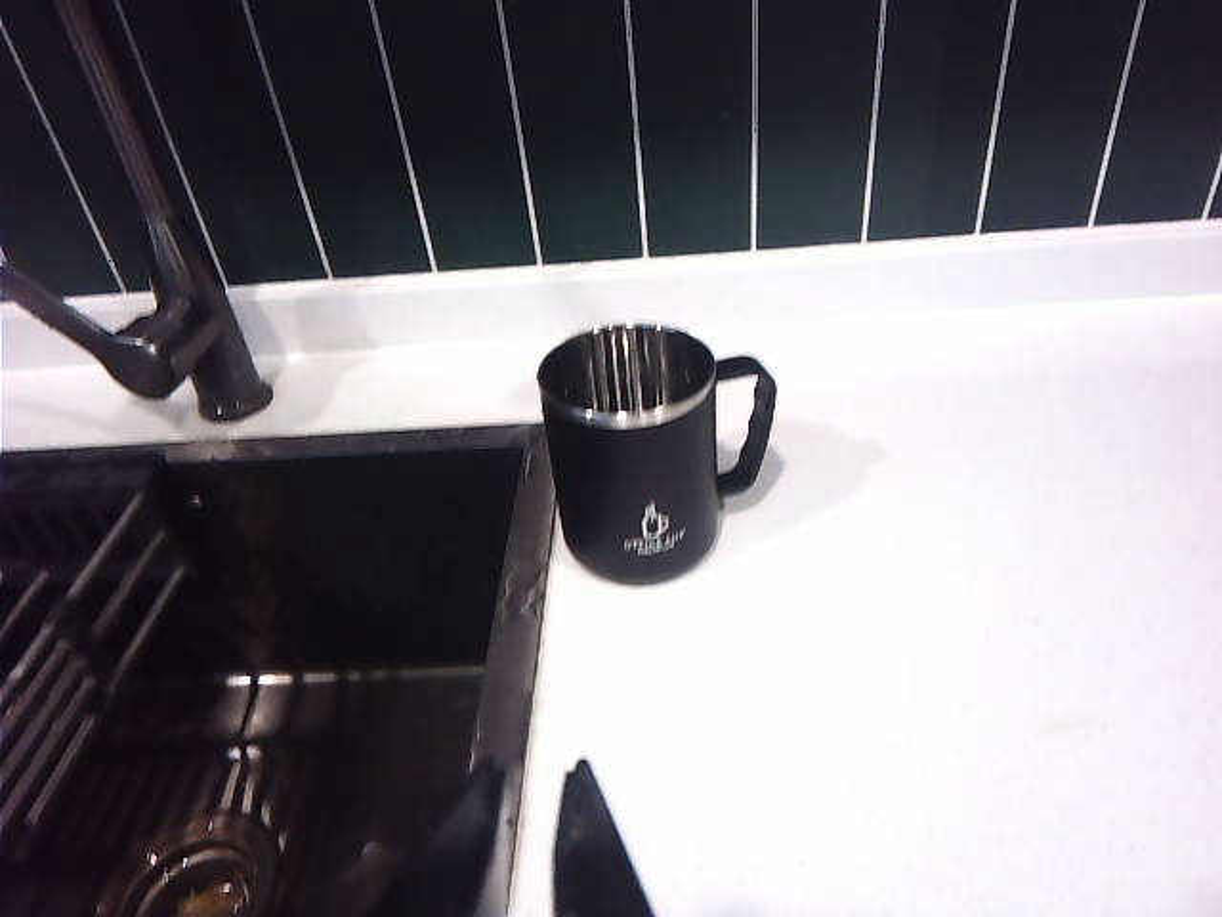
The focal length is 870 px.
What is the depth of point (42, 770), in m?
0.45
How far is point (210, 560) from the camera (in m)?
0.60
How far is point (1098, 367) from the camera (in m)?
0.56
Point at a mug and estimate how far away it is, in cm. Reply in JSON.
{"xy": [640, 470], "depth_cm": 39.3}
